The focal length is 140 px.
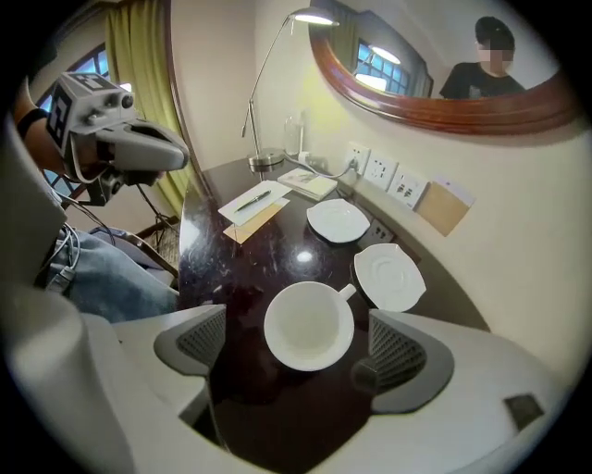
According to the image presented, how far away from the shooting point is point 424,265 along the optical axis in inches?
10.19

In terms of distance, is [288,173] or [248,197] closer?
[248,197]

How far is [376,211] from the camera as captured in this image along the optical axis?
1.250ft

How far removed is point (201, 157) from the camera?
0.906 meters

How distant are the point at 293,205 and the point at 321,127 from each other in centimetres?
37.4

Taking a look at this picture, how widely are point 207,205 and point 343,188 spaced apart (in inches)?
18.08

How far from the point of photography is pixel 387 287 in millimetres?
223

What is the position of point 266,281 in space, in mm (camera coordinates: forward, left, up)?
(244, 55, -77)

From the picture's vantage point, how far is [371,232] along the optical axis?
1.055 feet

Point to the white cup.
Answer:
[308,318]

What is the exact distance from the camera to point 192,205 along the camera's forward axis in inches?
15.67

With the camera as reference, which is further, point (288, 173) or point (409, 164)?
point (288, 173)

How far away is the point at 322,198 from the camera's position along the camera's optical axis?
1.329ft

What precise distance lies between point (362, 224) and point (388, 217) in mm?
122

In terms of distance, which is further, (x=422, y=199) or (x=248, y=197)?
(x=248, y=197)

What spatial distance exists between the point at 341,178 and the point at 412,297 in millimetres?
447

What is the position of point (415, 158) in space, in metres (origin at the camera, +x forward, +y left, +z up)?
(0.245, -0.281, 0.191)

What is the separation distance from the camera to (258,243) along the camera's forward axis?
0.981 ft
